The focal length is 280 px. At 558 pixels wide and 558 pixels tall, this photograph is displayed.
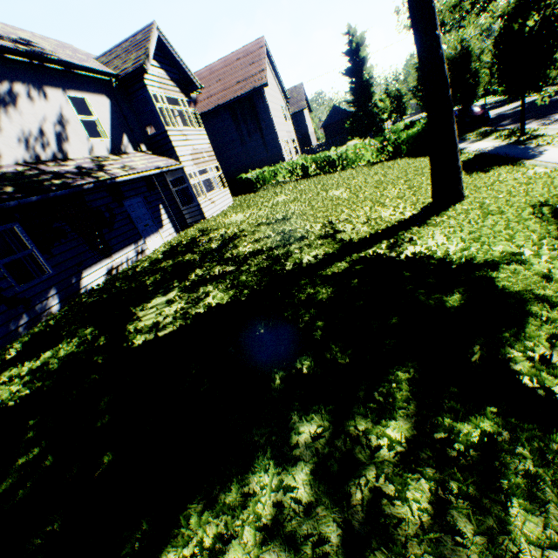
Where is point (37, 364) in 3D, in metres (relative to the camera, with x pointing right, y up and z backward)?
(-4.55, -1.60, -5.26)

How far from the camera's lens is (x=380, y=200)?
1008cm

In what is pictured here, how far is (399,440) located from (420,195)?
9317 millimetres

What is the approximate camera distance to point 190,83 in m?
15.6

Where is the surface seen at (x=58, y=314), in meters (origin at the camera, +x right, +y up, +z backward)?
(-5.70, -0.91, -7.22)

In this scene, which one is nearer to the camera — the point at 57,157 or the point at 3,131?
the point at 3,131

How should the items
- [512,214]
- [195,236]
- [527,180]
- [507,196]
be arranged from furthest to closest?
[195,236] → [527,180] → [507,196] → [512,214]

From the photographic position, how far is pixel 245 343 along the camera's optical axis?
406cm

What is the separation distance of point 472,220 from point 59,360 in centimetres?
919

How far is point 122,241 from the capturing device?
415 inches

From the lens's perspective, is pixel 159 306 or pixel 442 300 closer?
pixel 442 300

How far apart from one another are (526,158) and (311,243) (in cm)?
997

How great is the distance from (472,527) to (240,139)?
2697 centimetres

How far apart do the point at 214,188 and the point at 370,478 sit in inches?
666

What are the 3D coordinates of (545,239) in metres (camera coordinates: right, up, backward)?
(4.92, 0.73, -5.15)

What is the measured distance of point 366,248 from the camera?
6207mm

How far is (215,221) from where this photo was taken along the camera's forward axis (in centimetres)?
1375

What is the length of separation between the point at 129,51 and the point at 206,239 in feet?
31.3

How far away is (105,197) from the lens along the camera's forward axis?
33.7ft

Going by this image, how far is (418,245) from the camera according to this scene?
5.94 m

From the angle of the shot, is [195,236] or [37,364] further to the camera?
[195,236]

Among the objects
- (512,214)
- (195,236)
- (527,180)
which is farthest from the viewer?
(195,236)

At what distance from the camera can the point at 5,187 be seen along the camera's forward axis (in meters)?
6.61
